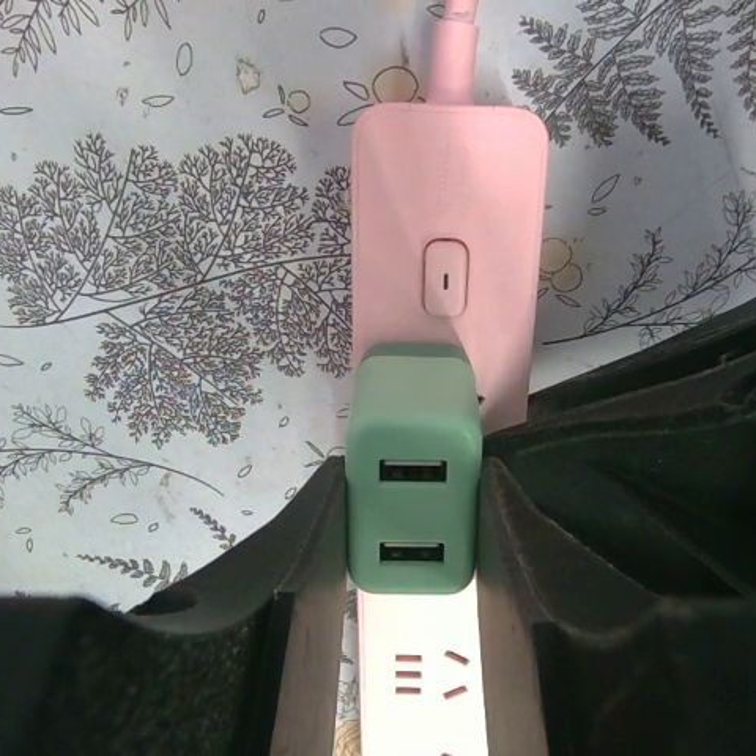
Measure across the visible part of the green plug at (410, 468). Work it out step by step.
Actual size ≈ 2.5 cm
Edge pixels: (347, 468), (479, 468)
Size in the image = 479 - 347 = 132 px
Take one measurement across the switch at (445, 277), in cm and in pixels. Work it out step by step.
Actual size ≈ 1.7 cm
Edge pixels: (445, 240), (445, 315)
Size in the image = 315 - 240 = 75 px
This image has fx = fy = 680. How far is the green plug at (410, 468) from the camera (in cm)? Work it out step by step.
Depth = focal length × actual size / size in the image = 680 × 2.5 / 132 = 12.9 cm
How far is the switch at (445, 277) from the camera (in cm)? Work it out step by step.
Depth = focal length × actual size / size in the image = 680 × 1.7 / 75 = 15.4 cm
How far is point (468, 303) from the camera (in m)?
0.16
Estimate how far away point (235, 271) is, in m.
0.19
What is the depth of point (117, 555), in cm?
22.0
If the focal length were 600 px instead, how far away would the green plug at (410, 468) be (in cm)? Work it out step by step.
Depth = focal length × actual size / size in the image = 600 × 2.5 / 132 = 11.4 cm
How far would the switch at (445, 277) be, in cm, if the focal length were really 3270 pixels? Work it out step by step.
Depth = focal length × actual size / size in the image = 3270 × 1.7 / 75 = 74.1 cm
